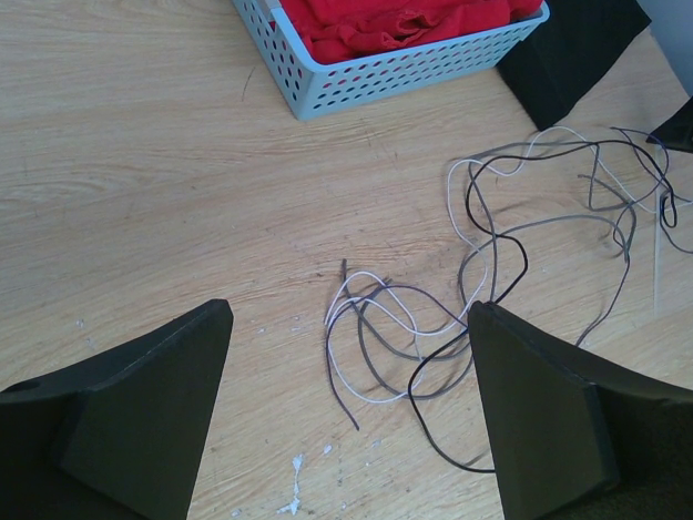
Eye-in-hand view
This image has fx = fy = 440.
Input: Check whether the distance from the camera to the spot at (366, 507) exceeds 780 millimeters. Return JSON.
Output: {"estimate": false}
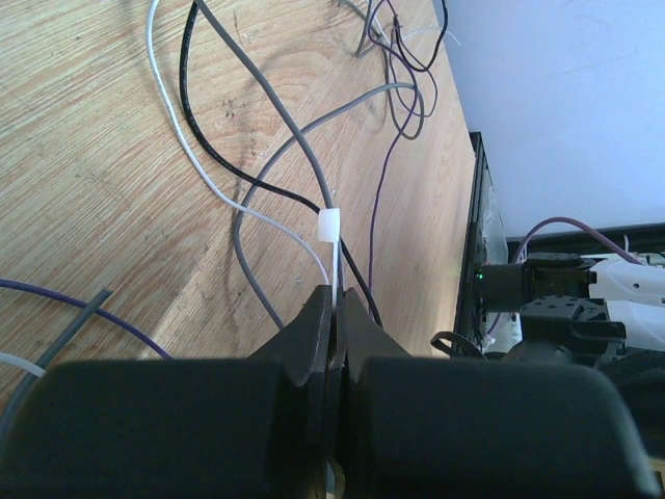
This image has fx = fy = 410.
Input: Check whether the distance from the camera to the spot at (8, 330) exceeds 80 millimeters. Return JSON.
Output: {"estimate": true}
